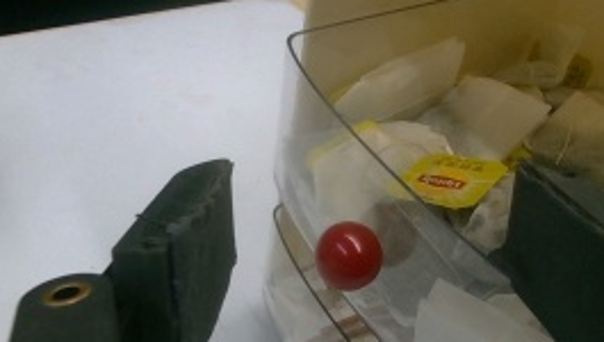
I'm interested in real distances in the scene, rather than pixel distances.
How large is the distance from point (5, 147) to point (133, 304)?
29.6 centimetres

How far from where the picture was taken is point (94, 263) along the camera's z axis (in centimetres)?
26.7

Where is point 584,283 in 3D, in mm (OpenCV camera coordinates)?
(43, 17, 73)

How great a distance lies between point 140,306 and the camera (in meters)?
0.071

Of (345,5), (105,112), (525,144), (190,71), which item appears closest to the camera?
(345,5)

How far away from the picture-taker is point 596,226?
0.071 metres

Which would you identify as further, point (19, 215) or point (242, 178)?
point (242, 178)

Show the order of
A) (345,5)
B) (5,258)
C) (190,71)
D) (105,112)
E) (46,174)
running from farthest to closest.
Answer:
(190,71) > (105,112) > (46,174) > (5,258) > (345,5)

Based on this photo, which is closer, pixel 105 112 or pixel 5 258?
pixel 5 258

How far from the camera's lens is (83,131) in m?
0.336

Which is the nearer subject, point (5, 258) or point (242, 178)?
point (5, 258)

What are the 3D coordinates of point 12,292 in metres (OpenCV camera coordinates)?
(-0.142, 0.060, 0.250)

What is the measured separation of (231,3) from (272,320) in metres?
0.349

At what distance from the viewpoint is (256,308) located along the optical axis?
261mm

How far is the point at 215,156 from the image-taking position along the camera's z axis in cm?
33.7

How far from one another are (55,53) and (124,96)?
0.077 meters

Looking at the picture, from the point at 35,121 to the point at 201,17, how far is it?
18.7cm

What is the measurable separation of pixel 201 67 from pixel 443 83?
262 mm

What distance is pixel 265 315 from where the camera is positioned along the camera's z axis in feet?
0.847

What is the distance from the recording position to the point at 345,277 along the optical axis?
10.6 cm

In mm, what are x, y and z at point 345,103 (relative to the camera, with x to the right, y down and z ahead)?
(15, -23, 171)

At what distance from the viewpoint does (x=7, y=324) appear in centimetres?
23.8
